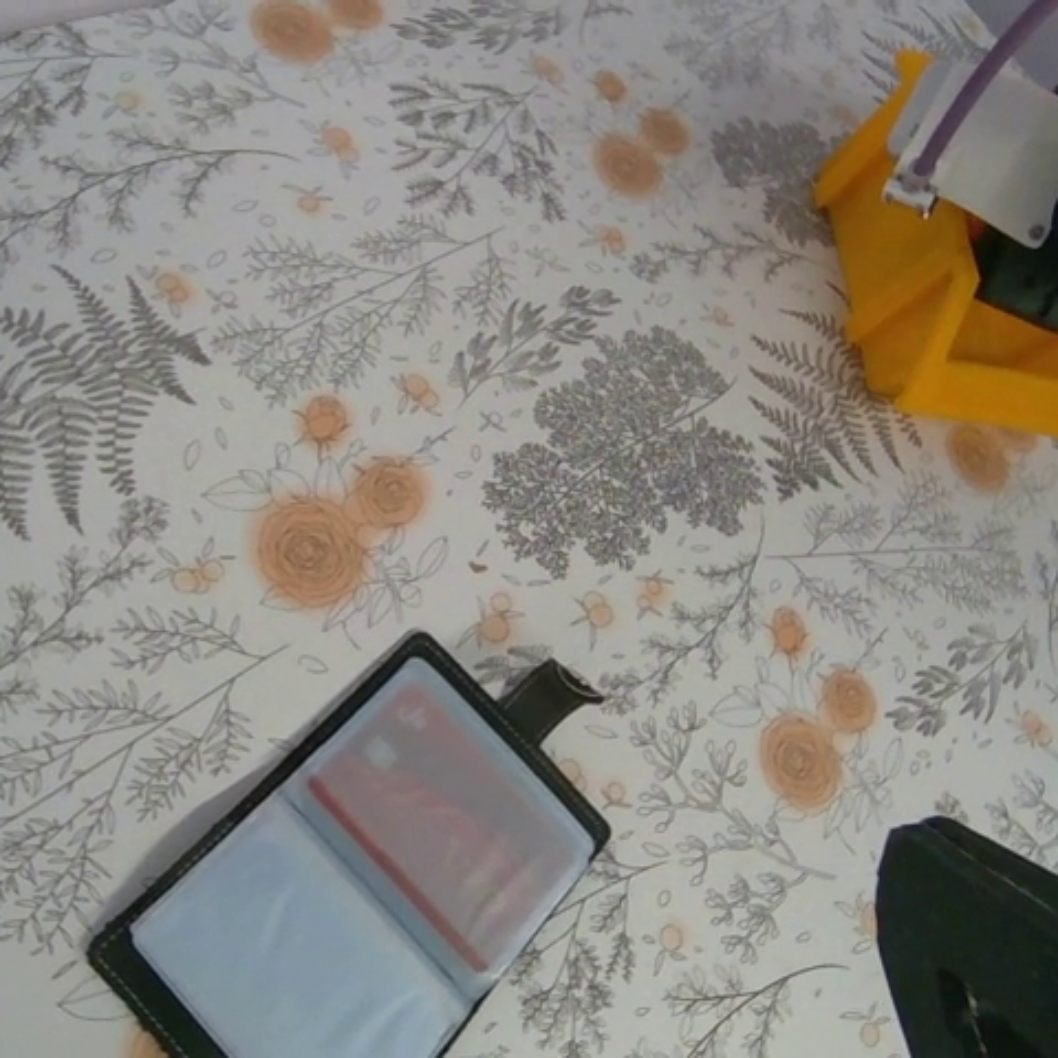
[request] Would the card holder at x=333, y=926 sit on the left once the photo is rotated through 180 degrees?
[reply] no
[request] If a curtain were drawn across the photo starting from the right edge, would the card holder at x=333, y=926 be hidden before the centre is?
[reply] no
